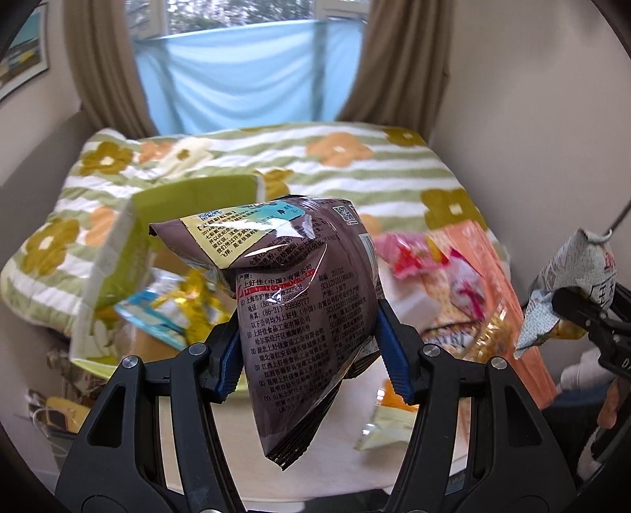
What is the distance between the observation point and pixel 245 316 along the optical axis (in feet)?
0.249

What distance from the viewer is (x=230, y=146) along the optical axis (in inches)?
39.40

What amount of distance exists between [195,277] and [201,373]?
0.244 metres

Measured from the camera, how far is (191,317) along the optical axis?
25.4 centimetres

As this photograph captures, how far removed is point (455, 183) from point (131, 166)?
144.2 centimetres

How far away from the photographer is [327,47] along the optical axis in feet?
3.447

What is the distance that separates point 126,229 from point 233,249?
0.376 metres

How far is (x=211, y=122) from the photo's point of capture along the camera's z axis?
4.278 ft

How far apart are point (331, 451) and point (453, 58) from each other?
1553 millimetres

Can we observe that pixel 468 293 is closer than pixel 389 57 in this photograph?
Yes

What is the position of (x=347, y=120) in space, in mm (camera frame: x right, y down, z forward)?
(187, -704, 1269)

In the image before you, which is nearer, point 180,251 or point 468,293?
point 180,251

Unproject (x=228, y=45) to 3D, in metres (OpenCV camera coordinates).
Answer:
(-0.478, -1.088, 0.955)

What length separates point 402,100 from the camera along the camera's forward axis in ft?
3.891

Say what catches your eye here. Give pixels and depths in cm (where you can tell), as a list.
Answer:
- brown snack bag (300,300): 7.9 cm
- white table (240,454)
- green cardboard box (189,209)
- flowered striped blanket (355,158): 96.3 cm
- blue cloth (252,75): 112.9 cm

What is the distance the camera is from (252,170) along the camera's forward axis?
90.1cm

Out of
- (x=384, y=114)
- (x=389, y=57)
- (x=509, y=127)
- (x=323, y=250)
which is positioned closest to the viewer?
(x=323, y=250)

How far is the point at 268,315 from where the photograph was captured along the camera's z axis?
0.075 m
